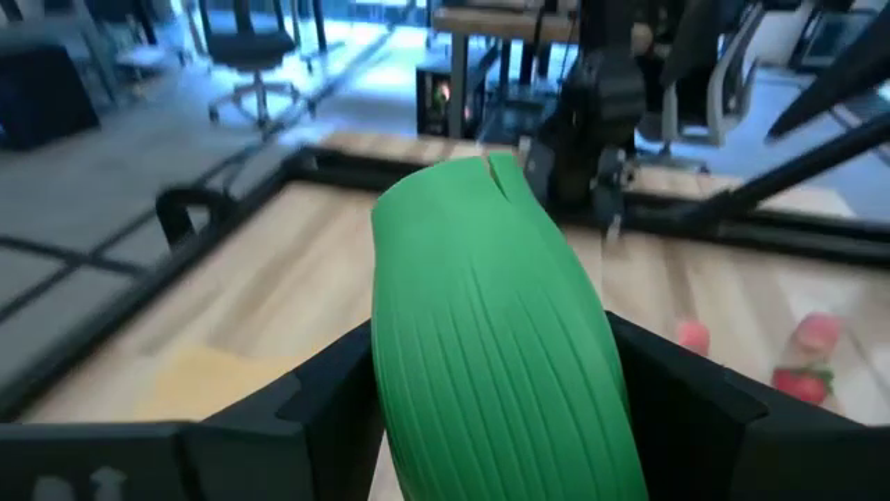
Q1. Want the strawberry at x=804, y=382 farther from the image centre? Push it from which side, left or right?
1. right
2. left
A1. 2. left

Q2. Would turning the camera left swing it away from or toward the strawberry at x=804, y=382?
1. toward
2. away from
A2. 2. away from

